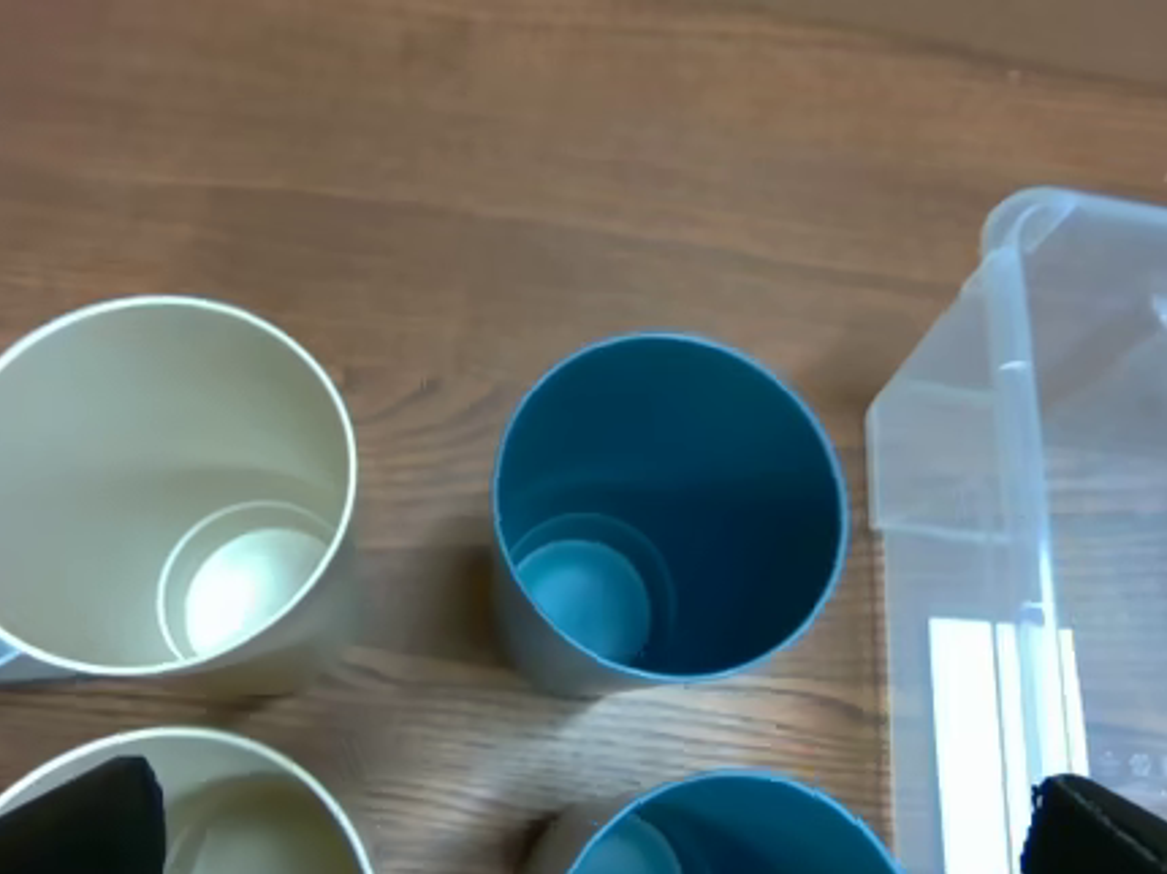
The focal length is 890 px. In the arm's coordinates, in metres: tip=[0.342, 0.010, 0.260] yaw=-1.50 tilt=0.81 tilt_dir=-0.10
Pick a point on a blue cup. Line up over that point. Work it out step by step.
Blue cup: pixel (671, 511)
Spot straight below the gripper: (476, 798)
Offset right in the picture ≈ 0.065 m
Offset up in the picture ≈ 0.104 m
Picture right, in the arm's axes = (cos(yaw), sin(yaw)) = (cos(-1.50), sin(-1.50)) = (0.071, -0.997)
Picture up, in the arm's axes = (-sin(yaw), cos(yaw)) = (0.997, 0.071)
Move = offset right * picture right + offset up * picture up = 0.065 * (0.071, -0.997) + 0.104 * (0.997, 0.071) = (0.108, -0.057) m
Target = tip + move = (0.342, 0.010) + (0.108, -0.057) = (0.450, -0.047) m
Length of the move = sqrt(0.108^2 + (-0.057)^2) = 0.122 m
Already lined up (within 0.02 m)? 0.122 >= 0.02, so no
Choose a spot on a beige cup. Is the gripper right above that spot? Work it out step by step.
Beige cup: pixel (142, 492)
Spot straight below the gripper: (476, 798)
Offset right in the picture ≈ -0.112 m
Offset up in the picture ≈ 0.089 m
Picture right, in the arm's axes = (cos(yaw), sin(yaw)) = (cos(-1.50), sin(-1.50)) = (0.071, -0.997)
Picture up, in the arm's axes = (-sin(yaw), cos(yaw)) = (0.997, 0.071)
Move = offset right * picture right + offset up * picture up = -0.112 * (0.071, -0.997) + 0.089 * (0.997, 0.071) = (0.081, 0.118) m
Target = tip + move = (0.342, 0.010) + (0.081, 0.118) = (0.423, 0.128) m
Length of the move = sqrt(0.081^2 + 0.118^2) = 0.143 m
Lined up (within 0.02 m)? 0.143 >= 0.02, so no
